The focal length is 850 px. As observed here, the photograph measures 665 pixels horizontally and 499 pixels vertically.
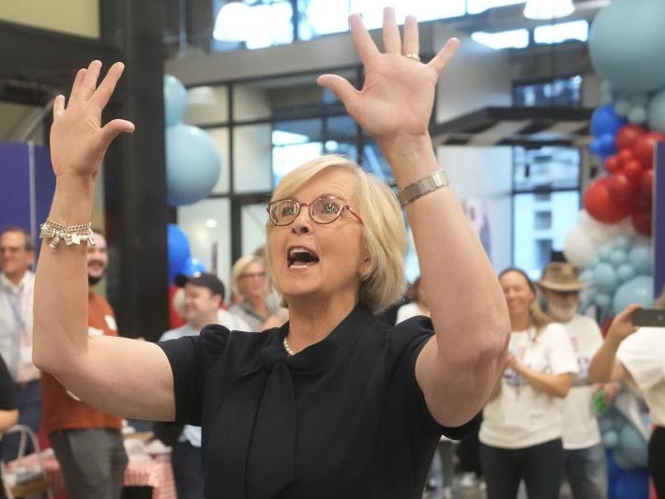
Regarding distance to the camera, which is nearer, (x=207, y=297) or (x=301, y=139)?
(x=207, y=297)

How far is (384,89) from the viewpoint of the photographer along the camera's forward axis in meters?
1.05

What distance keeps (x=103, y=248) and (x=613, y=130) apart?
3174 mm

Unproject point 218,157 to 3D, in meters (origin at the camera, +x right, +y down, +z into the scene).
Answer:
(-0.86, -0.70, 6.39)

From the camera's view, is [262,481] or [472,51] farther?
[472,51]

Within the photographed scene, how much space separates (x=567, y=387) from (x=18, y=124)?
369 centimetres

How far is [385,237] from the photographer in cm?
134

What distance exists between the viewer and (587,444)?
4004 millimetres

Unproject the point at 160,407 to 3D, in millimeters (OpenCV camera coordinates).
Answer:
(-281, 258, 1382)

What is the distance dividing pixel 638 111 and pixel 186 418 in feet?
14.2

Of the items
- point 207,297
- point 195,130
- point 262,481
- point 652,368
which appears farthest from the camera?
point 195,130

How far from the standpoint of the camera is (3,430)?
319 cm

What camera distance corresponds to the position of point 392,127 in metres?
1.04

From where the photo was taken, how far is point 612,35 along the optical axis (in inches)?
194

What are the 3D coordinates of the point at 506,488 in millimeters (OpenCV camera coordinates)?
(757, 1042, 3724)

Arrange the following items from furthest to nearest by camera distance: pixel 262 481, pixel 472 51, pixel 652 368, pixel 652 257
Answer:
pixel 472 51 > pixel 652 257 > pixel 652 368 > pixel 262 481

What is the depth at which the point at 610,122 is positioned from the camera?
17.2ft

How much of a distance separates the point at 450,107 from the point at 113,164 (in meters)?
5.87

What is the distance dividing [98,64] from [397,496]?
79 centimetres

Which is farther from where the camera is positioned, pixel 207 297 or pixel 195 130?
pixel 195 130

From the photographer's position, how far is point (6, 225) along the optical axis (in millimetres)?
4555

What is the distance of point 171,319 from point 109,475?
245cm

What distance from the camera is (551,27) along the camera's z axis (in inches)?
423
